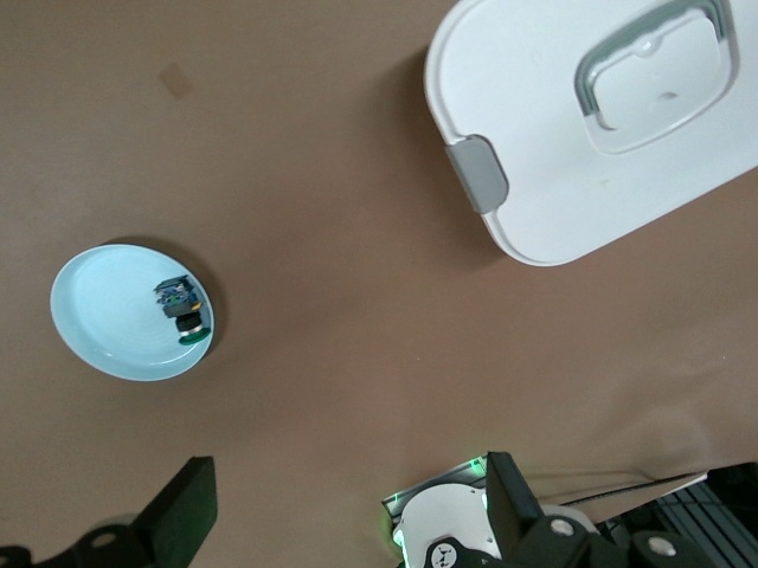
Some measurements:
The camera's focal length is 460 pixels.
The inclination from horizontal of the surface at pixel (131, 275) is 1°.
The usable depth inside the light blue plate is 0.015 meters.
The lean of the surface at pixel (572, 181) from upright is 89°.
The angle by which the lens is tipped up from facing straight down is 24°.
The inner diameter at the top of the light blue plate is 0.173 meters.
